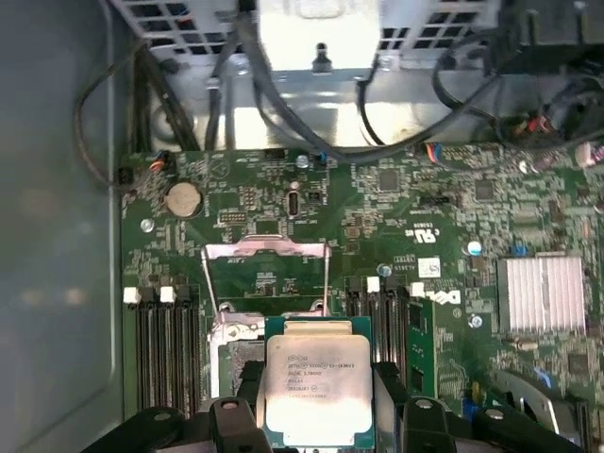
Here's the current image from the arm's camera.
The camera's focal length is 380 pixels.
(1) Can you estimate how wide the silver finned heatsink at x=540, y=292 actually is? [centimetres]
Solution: I'd put it at 4.9 centimetres.
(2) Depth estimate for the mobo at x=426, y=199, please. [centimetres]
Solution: About 22.1 centimetres.
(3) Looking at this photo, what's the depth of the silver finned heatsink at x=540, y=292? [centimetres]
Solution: That's 21.4 centimetres.
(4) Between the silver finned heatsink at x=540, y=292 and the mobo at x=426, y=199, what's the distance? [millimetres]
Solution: Somewhere around 84 millimetres.
